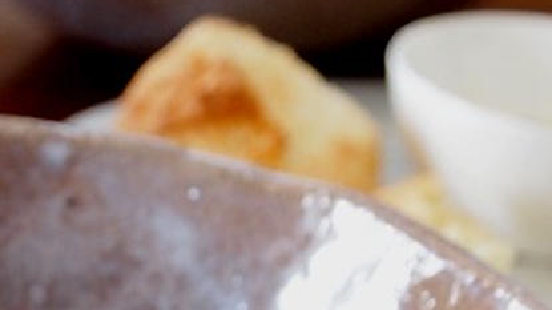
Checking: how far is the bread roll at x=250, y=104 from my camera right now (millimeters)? 625
